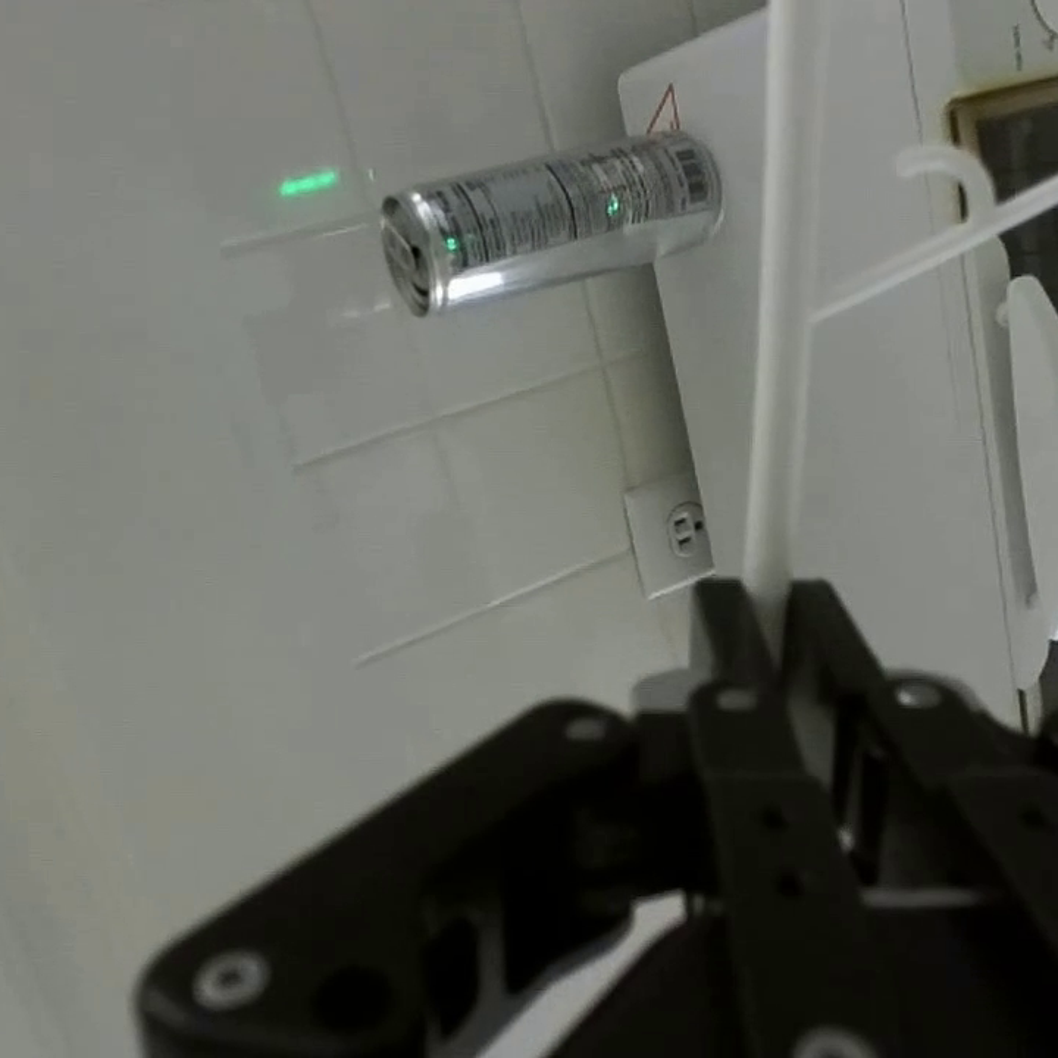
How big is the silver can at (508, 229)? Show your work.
True size ≈ 16.3 cm
Endpoints: (387, 259), (719, 179)
Size in pixels = √((719 − 387)² + (259 − 179)²) = 342 px
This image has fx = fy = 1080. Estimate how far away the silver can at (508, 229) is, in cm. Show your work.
Depth = focal length × true size ÷ size in pixels = 1080 × 16.3 ÷ 342 = 51.5 cm
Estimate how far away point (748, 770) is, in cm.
10.7
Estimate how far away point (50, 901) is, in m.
0.545
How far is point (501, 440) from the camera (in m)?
0.612
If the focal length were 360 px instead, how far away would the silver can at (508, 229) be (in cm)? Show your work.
Depth = focal length × true size ÷ size in pixels = 360 × 16.3 ÷ 342 = 17.2 cm
